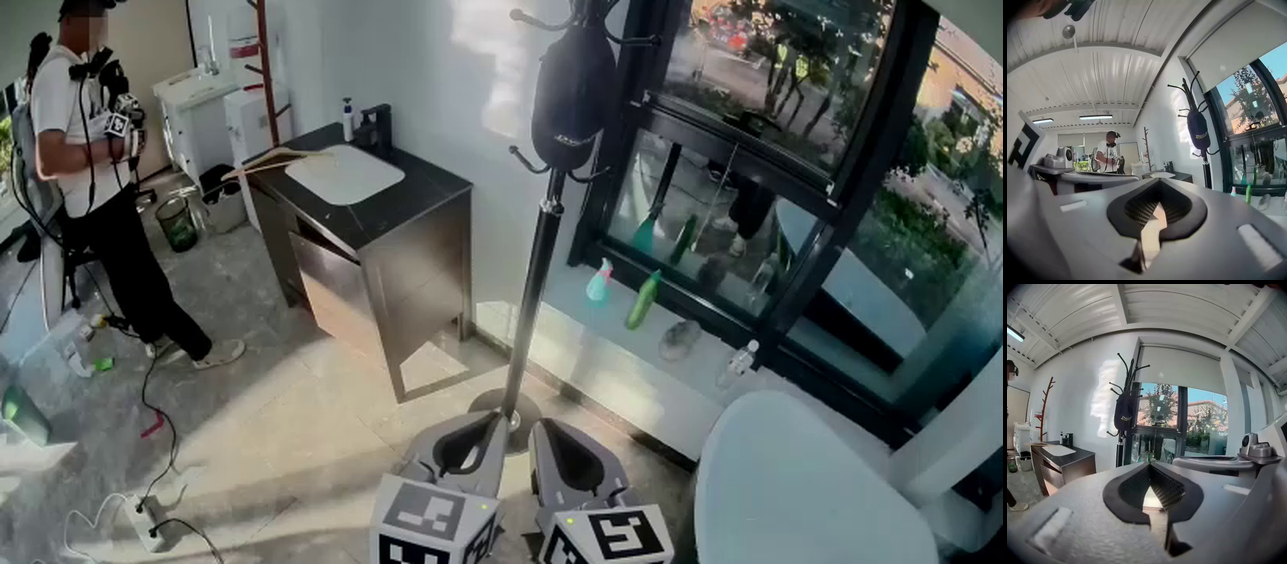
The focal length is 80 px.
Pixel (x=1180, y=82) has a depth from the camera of 97 cm.
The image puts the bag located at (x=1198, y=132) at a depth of 43 cm.
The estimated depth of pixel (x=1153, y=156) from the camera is 213 cm.
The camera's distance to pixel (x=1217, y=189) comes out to 61 cm.
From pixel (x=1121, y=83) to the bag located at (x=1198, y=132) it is 219 cm.
